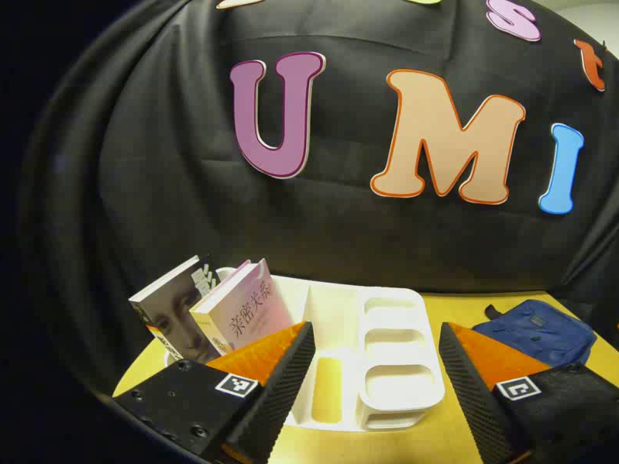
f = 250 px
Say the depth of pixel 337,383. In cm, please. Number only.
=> 37.9
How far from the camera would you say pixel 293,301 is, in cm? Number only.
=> 41.3
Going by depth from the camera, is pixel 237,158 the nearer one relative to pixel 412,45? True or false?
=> false
